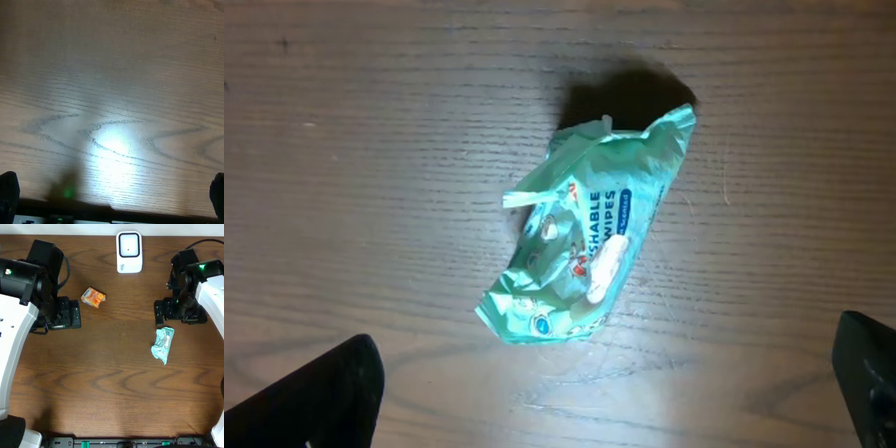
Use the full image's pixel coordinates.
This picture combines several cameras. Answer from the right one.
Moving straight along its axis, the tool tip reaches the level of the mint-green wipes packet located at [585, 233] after 0.07 meters.
